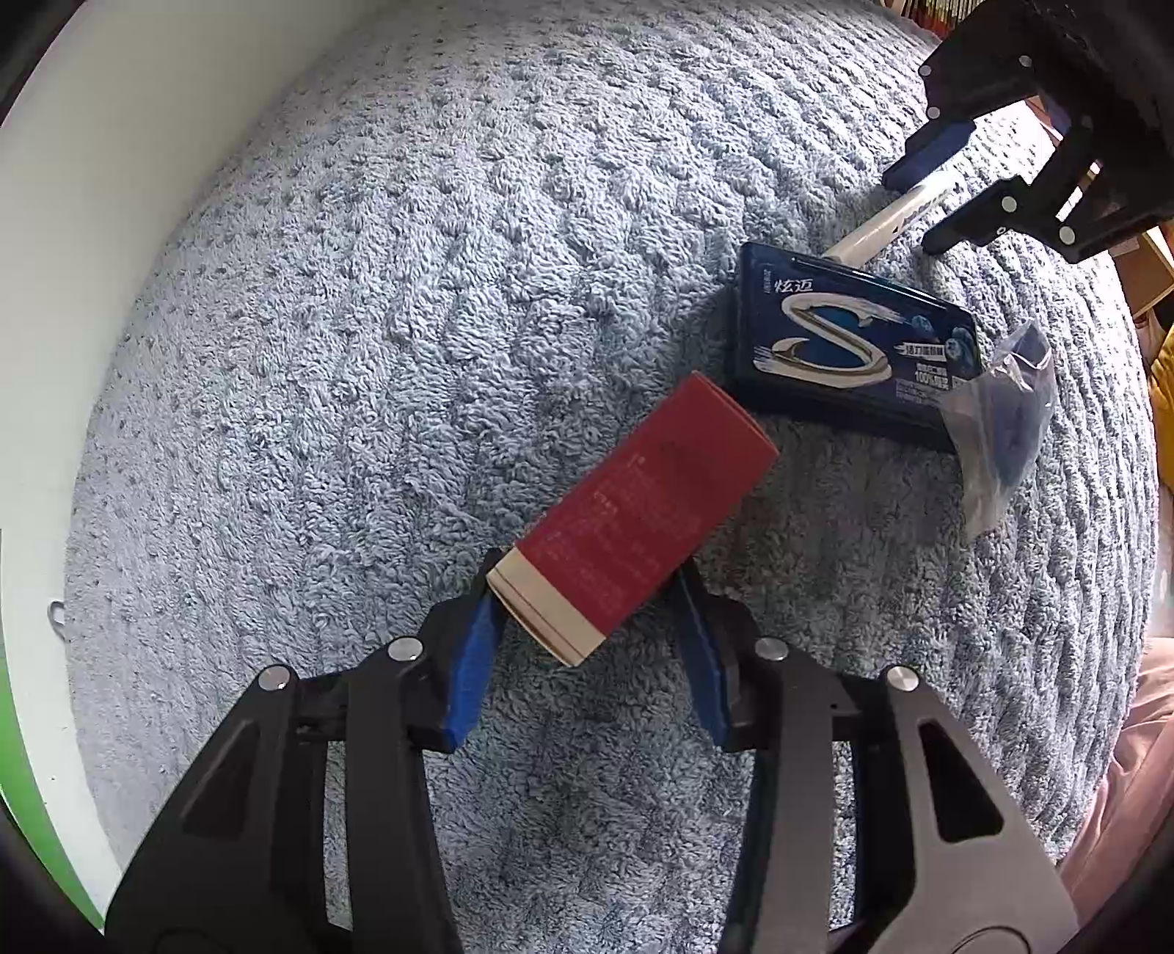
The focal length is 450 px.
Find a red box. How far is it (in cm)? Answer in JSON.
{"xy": [638, 514], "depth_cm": 9.5}
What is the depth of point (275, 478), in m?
0.135
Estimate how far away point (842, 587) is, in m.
0.114
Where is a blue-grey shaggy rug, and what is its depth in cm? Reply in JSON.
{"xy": [366, 330], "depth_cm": 14.5}
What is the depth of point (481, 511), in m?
0.127
